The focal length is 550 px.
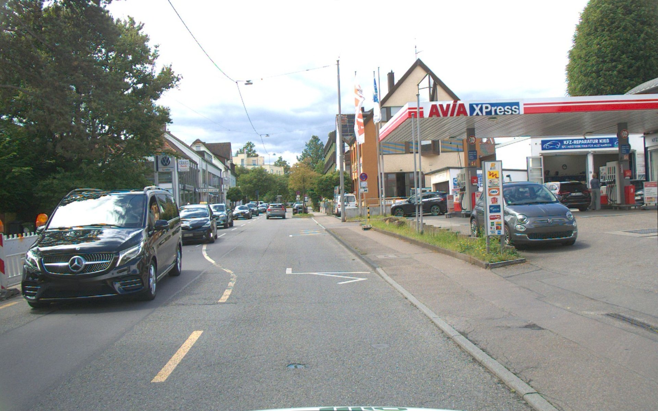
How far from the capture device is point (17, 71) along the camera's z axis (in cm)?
2493

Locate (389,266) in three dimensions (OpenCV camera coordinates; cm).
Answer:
(125, 140, 1262)

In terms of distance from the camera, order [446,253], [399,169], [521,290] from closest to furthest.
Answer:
[521,290] → [446,253] → [399,169]

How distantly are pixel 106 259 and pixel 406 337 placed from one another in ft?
16.1

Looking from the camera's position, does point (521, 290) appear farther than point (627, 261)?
No

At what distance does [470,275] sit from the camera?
10.7 m

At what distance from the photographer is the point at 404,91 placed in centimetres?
5144

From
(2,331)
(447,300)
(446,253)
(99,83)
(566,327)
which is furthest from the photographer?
(99,83)

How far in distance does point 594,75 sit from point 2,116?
4514 cm

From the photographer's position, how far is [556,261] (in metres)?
11.4

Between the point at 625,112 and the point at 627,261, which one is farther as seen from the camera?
the point at 625,112

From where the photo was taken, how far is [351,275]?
1202 centimetres

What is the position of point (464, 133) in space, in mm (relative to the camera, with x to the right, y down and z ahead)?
(6284, -3177, 26761)

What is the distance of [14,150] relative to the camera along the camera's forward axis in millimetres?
27666

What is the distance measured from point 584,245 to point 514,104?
10.4m

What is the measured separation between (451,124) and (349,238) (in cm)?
654

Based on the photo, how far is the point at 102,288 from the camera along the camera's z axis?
8550 mm

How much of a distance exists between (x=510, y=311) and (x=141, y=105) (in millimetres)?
26700

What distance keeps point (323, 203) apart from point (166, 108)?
34.0 m

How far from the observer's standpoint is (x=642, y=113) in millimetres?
23285

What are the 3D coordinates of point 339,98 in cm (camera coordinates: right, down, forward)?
(38, -710, 3978)

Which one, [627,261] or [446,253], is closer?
[627,261]

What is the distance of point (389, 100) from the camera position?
51.3 metres
